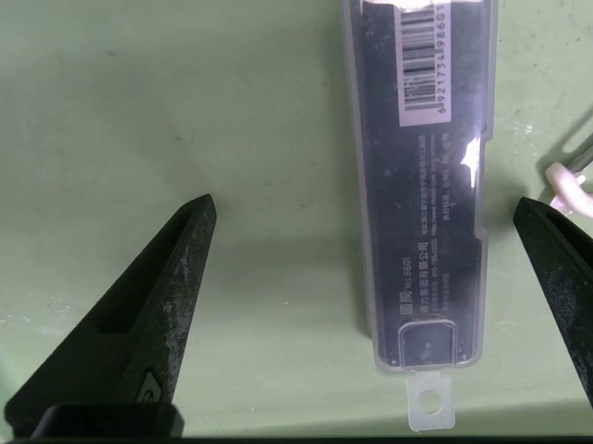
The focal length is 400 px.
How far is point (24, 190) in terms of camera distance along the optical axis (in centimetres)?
12.5

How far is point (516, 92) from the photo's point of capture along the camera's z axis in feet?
0.329

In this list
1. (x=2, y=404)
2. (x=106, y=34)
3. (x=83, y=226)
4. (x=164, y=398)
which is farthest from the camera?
(x=2, y=404)

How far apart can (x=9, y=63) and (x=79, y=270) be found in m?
0.062

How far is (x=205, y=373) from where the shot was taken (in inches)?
5.87

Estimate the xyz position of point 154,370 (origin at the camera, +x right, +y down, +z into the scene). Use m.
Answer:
(-0.028, 0.029, 0.080)

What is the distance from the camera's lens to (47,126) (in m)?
0.116

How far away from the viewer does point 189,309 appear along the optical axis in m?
0.102

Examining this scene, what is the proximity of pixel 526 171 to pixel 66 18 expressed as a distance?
12.8cm

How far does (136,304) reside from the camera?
0.083m

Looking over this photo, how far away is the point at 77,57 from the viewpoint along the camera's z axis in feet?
0.355

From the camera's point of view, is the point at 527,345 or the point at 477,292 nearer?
the point at 477,292

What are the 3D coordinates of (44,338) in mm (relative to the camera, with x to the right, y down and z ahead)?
(-88, 41, 148)

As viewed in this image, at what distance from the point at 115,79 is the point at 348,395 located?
0.421ft

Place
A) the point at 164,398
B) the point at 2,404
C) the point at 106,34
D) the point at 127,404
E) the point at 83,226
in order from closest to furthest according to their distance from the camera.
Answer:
the point at 127,404
the point at 164,398
the point at 106,34
the point at 83,226
the point at 2,404

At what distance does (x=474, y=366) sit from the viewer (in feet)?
0.452

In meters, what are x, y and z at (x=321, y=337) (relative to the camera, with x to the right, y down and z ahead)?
(0.009, 0.040, 0.138)

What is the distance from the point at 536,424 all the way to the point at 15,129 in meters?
0.202

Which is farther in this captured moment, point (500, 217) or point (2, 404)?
point (2, 404)

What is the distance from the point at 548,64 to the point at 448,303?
0.226 feet

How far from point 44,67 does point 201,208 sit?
0.054 meters

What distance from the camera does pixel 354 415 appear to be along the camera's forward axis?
15.2 cm
